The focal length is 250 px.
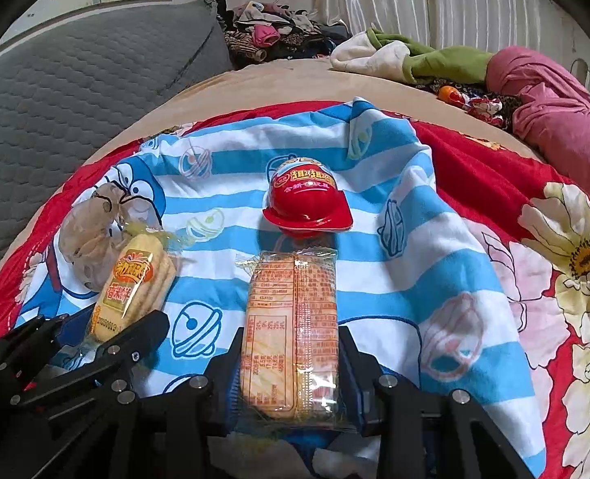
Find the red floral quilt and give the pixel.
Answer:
(574, 270)

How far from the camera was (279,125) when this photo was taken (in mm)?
199

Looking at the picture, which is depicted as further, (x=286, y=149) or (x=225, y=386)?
(x=286, y=149)

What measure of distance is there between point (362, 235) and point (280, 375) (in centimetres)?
11.2

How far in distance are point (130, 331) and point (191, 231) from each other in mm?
103

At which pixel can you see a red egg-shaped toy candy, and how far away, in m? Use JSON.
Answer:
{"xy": [307, 205], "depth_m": 0.142}

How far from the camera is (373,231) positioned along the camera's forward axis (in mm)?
167

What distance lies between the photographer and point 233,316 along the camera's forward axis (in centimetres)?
13.6

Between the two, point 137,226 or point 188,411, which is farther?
point 137,226

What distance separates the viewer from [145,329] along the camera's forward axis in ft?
0.364

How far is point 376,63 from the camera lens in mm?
608

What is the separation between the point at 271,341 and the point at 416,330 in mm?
72

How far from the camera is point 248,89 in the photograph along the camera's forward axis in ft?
1.915

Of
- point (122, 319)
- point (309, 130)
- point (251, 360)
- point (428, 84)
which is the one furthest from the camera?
point (428, 84)

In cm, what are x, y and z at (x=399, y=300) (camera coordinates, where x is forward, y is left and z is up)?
(12.7, -5.8, -3.3)

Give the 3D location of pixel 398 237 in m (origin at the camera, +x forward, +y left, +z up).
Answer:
(0.140, -0.062, 0.002)

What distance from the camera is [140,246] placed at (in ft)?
0.477

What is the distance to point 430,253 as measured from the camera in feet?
0.355

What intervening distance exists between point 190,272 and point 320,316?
10.5 cm
